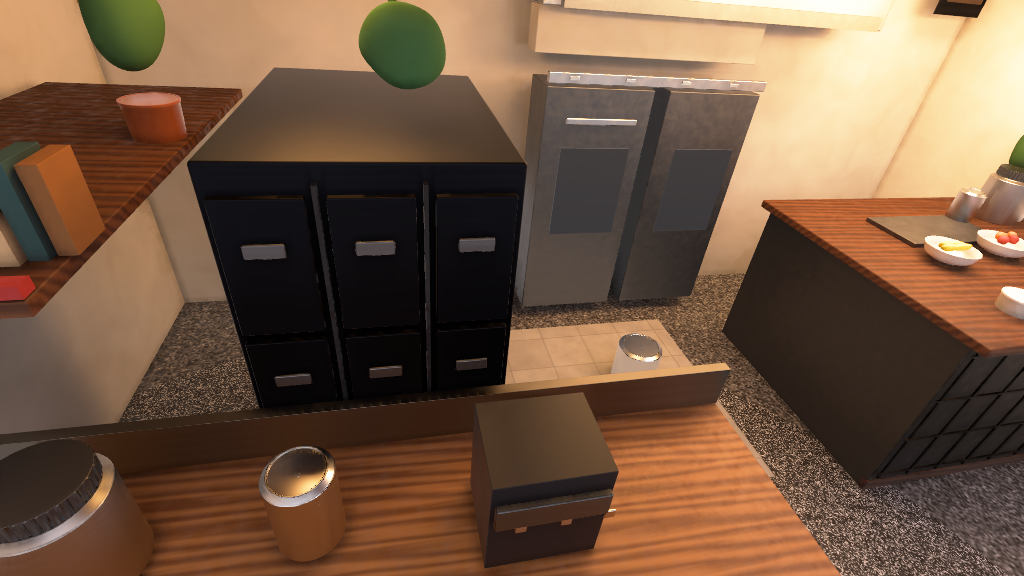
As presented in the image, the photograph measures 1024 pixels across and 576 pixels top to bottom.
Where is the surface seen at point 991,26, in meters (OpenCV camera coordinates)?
(3.454, -1.884, 3.511)

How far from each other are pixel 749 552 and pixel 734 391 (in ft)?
6.654

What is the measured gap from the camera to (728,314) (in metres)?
4.052

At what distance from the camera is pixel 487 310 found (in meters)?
1.476

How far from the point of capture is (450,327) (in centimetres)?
150.2

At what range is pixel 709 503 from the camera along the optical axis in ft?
5.105

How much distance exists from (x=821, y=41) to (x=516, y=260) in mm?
3492

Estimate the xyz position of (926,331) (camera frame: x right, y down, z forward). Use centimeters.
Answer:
(198.6, 20.8, 233.6)

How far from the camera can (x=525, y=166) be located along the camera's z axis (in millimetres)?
1275

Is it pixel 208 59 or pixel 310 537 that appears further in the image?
pixel 208 59

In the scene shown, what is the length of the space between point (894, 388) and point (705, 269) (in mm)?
2141

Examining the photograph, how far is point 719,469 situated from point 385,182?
1.428 metres

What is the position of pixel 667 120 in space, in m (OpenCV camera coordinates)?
(0.997, -1.073, 3.124)

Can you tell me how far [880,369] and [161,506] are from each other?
10.442ft

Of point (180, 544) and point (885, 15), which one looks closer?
point (180, 544)

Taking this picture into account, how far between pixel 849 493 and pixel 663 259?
73.28 inches

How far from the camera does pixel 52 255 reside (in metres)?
1.066

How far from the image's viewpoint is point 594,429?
130.7cm

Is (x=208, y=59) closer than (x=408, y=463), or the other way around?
(x=408, y=463)

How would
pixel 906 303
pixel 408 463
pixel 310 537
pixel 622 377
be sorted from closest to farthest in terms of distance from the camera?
pixel 310 537
pixel 408 463
pixel 622 377
pixel 906 303

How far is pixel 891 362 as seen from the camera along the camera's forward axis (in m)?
2.512

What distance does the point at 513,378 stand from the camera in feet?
10.547

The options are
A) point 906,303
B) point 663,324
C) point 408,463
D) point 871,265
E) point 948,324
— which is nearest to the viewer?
point 408,463
